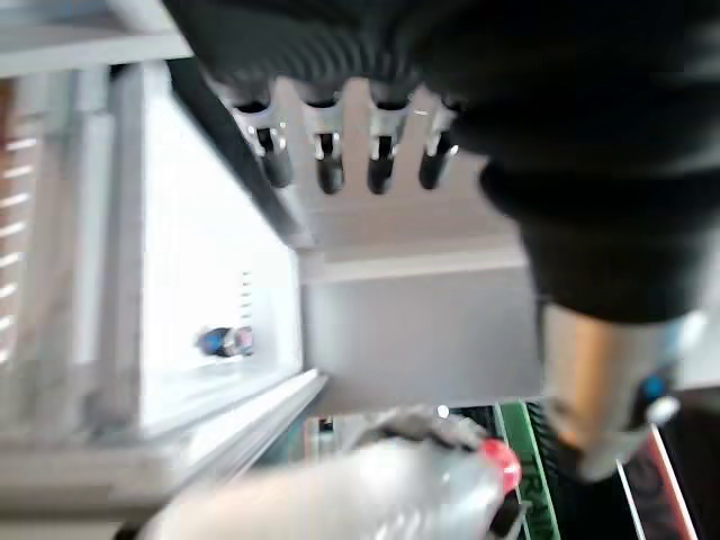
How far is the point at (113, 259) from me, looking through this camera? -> 31.0cm.
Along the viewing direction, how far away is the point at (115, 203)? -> 32.5cm.
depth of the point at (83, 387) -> 27.9cm.
